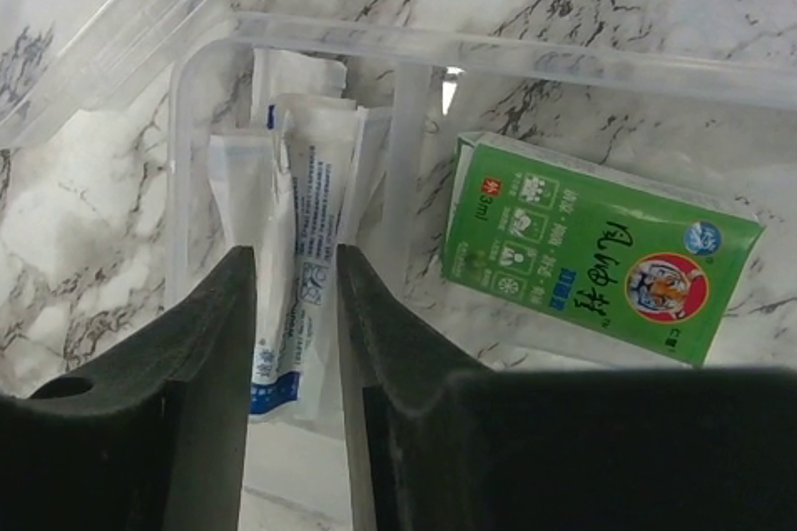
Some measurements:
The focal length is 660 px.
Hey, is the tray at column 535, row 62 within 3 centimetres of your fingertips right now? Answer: Nope.
